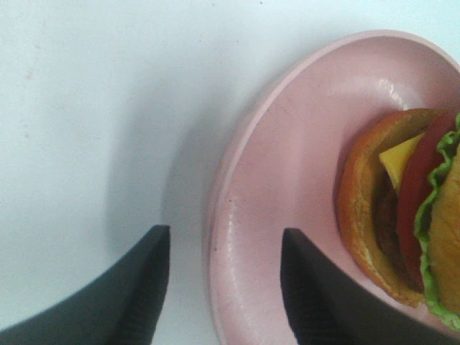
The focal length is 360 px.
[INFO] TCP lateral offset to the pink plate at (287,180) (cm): 3.0 right
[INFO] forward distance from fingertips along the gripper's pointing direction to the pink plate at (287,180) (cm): 6.0
